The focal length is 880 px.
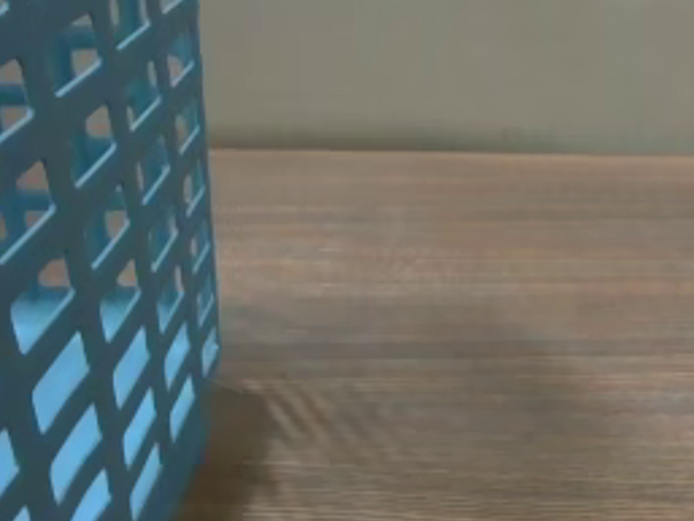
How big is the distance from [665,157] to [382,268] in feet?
0.775

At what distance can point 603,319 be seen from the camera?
430mm

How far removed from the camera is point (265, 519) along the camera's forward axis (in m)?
0.343

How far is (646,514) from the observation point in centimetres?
31.8

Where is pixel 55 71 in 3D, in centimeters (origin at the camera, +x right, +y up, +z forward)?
(-6.7, 4.5, 22.2)

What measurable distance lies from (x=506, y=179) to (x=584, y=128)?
82mm

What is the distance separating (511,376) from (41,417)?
0.232 meters

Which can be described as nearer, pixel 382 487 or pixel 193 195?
pixel 193 195

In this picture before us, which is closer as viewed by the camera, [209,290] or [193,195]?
[193,195]

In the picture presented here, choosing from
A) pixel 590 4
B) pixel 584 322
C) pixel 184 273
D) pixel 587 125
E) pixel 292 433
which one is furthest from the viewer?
pixel 587 125

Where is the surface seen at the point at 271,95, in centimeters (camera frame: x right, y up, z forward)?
(-5.2, 12.0, 65.9)

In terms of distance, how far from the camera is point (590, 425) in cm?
36.4

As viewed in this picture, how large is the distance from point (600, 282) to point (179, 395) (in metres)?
0.242

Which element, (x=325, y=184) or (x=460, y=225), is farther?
(x=325, y=184)

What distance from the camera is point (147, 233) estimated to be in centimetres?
27.5

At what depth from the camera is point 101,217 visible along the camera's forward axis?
9.75 inches

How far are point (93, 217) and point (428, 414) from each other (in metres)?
0.189

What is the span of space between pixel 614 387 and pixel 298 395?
143 mm

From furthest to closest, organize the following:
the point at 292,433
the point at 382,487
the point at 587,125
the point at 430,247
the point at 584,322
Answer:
the point at 587,125 → the point at 430,247 → the point at 584,322 → the point at 292,433 → the point at 382,487

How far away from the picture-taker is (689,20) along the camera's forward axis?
0.559 meters

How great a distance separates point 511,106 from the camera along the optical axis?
2.030 feet

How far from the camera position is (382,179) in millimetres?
600

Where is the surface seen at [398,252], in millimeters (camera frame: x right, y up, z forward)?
(31, 5, 510)
